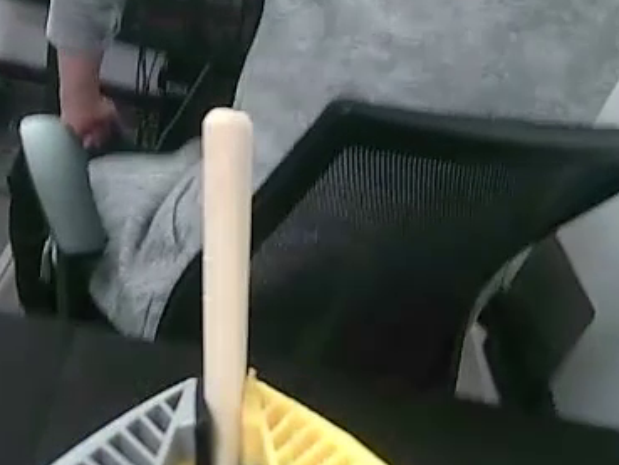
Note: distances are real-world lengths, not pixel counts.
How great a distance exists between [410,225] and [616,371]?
755 mm

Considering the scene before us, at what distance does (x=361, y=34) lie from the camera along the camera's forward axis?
696 mm

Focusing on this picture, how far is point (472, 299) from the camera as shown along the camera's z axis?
76.2 centimetres

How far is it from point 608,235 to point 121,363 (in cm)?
100.0

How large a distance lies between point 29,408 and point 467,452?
320 mm

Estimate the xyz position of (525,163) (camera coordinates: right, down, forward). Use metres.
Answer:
(0.164, -0.052, 0.599)

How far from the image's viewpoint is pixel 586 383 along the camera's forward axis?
132.3cm

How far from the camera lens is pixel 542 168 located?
606 mm

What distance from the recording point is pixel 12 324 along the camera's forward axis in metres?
0.55

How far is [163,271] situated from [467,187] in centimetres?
34.9

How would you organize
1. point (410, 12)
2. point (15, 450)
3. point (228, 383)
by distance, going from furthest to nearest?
point (410, 12), point (15, 450), point (228, 383)

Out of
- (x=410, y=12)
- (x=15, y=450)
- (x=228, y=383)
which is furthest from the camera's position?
(x=410, y=12)

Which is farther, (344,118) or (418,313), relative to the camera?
(418,313)

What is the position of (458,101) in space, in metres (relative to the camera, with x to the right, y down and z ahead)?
(0.136, -0.120, 0.720)

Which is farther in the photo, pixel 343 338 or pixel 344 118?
pixel 343 338

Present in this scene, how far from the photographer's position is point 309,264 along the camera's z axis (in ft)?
2.25

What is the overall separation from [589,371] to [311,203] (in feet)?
2.87

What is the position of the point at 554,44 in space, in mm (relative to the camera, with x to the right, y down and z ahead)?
(223, -171, 728)

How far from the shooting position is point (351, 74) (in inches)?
27.94

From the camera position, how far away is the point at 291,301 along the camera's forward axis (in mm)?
732

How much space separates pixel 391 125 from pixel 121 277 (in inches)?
15.93

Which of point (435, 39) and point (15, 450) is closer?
point (15, 450)

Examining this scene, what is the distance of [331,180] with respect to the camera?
2.016ft
